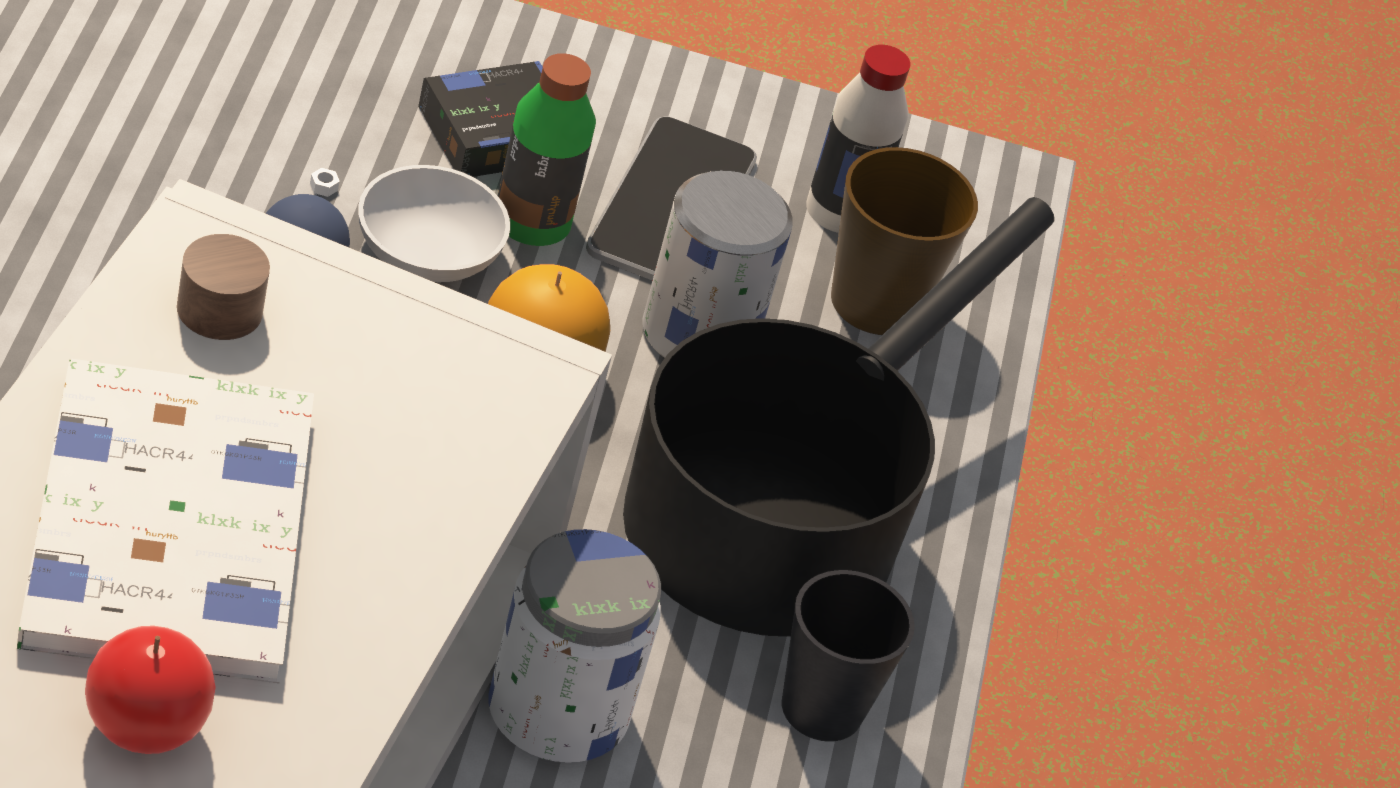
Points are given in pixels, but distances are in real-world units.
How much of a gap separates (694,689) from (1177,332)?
5.782 ft

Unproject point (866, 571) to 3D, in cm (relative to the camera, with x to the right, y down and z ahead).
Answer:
(9.6, 10.3, 200.6)

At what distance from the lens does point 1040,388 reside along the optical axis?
354.8 centimetres

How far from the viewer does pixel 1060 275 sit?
12.067 ft

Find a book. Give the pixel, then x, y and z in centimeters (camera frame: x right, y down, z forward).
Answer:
(170, 516), at (-26.6, 6.1, 174.0)

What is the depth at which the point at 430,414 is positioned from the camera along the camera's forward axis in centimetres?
184.7

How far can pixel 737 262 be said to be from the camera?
6.862 feet

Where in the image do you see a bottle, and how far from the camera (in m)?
(548,153), 2.158 m

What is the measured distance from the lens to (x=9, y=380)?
204.0 centimetres

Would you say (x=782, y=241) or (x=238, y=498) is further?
(x=782, y=241)

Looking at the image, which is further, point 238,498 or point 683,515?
point 683,515

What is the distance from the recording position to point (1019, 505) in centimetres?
342.4

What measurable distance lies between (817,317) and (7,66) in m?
0.545

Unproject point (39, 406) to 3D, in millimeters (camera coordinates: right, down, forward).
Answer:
(-342, 6, 1795)

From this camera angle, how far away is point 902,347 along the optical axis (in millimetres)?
2073

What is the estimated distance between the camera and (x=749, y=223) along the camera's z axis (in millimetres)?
2102

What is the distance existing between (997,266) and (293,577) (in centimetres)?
56.3

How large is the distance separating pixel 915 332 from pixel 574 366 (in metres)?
0.272

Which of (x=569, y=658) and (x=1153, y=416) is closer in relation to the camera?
(x=569, y=658)
